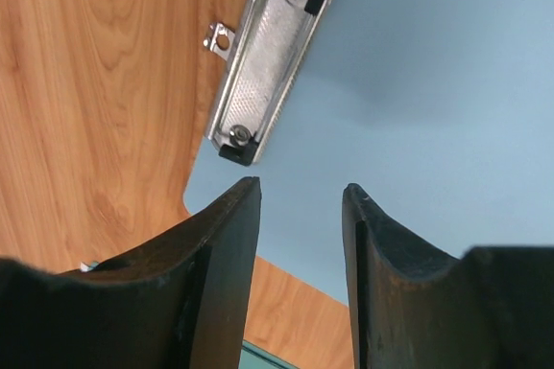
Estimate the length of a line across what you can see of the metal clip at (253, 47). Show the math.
Actual span ~ 4.2 cm
Edges: (209, 28), (298, 68)
Apparent span = sqrt((298 - 209)**2 + (68 - 28)**2) = 98 px
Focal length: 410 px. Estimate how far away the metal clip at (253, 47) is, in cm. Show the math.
Depth = focal length * actual span / apparent span = 410 * 4.2 / 98 = 17.6 cm
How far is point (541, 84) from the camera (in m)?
0.14
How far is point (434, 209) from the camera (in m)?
0.18
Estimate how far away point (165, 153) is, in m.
0.22
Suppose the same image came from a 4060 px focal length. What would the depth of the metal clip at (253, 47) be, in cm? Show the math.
Depth = focal length * actual span / apparent span = 4060 * 4.2 / 98 = 174.0 cm
